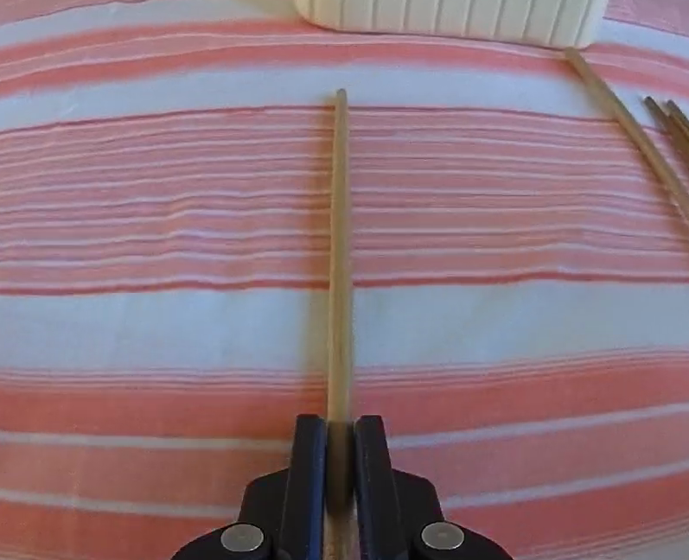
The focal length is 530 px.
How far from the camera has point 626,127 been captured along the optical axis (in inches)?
7.76

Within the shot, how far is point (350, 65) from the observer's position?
0.21m

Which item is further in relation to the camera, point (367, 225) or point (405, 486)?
point (367, 225)

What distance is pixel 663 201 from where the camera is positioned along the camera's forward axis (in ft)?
0.58

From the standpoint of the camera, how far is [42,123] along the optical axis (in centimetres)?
18.7

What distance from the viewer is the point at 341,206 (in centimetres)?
16.3

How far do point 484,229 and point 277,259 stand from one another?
0.212 feet

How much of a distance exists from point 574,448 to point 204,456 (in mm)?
92

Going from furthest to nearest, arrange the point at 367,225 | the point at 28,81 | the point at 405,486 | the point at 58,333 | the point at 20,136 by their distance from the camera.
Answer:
the point at 28,81 > the point at 20,136 > the point at 367,225 > the point at 58,333 > the point at 405,486

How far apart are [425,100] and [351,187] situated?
0.06m

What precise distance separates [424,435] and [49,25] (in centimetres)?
27.4

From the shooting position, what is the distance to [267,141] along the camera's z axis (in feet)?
0.60

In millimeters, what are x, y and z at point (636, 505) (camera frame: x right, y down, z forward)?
(75, 57, 113)

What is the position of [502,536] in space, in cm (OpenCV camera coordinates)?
(3.7, 5.9, 11.0)

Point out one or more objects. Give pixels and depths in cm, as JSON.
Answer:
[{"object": "single wooden chopstick", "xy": [338, 244], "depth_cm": 15.4}]

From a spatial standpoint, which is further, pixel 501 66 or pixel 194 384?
pixel 501 66

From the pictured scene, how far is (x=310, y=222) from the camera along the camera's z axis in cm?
16.1

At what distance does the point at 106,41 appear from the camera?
22.2 centimetres
